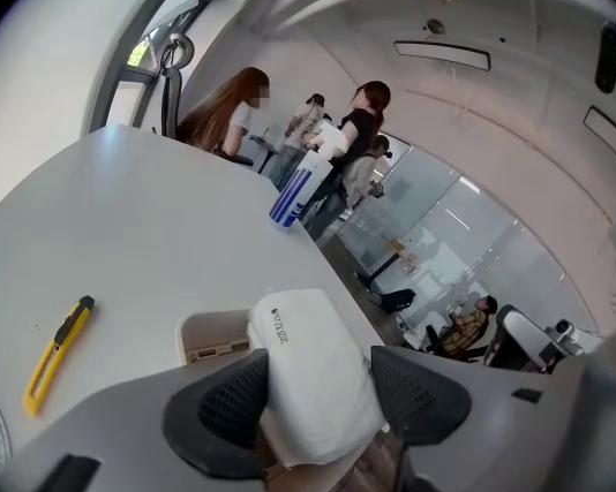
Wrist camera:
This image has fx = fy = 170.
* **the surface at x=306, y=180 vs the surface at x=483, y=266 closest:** The surface at x=306, y=180.
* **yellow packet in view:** No.
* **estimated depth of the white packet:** 7.6 centimeters.
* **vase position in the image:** Not in this picture.
